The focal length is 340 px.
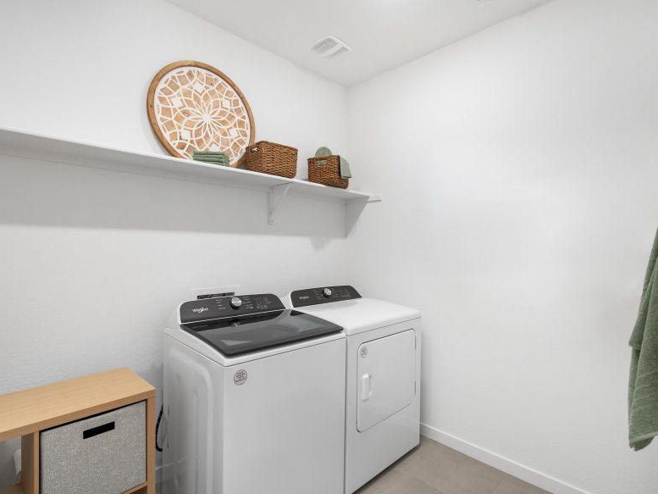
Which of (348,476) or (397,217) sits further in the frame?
(397,217)

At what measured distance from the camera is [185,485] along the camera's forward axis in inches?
58.1

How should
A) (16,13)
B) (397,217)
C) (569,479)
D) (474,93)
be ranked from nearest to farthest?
(16,13), (569,479), (474,93), (397,217)

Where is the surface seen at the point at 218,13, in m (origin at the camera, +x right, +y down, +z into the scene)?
(-0.64, -1.34, 1.94)

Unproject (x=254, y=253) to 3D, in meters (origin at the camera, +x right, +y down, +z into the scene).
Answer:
(-0.49, 0.04, 2.21)

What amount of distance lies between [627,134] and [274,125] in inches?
77.0

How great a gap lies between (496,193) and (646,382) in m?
1.16

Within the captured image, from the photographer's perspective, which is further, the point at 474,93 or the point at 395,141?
the point at 395,141

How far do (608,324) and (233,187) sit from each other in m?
2.13

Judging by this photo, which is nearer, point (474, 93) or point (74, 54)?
point (74, 54)

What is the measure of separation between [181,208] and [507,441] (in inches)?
89.9

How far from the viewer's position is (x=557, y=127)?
1775 millimetres

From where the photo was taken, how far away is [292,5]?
185cm

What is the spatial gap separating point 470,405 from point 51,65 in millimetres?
2835

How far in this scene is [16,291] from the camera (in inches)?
56.0

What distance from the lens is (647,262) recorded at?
1525 millimetres

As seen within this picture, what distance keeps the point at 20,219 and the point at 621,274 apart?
2694 millimetres

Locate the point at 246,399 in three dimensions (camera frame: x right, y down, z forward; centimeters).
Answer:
(-32, 59, 130)

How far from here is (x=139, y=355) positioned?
1.73 metres

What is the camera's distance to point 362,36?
2.12 meters

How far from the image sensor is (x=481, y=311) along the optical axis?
206 cm

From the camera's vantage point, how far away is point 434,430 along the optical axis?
227cm

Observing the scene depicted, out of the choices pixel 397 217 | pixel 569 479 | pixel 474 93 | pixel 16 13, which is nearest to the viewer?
pixel 16 13
